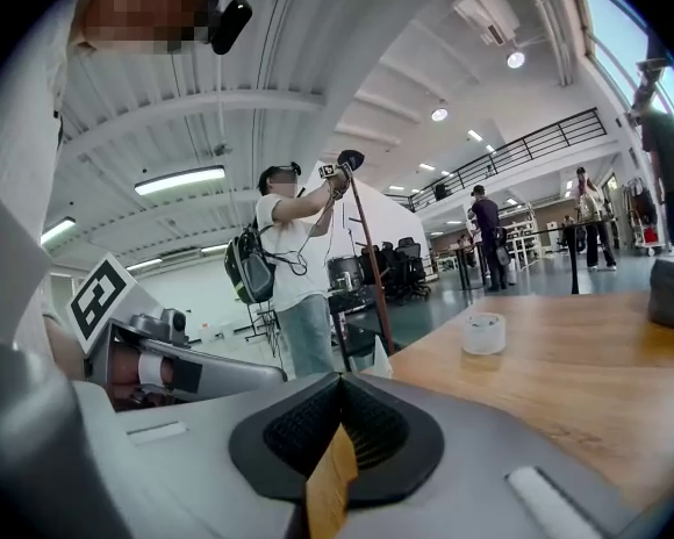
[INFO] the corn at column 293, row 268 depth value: Not in frame.
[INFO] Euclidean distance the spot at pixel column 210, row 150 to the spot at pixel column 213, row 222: 226cm.
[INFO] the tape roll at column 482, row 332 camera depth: 29cm.
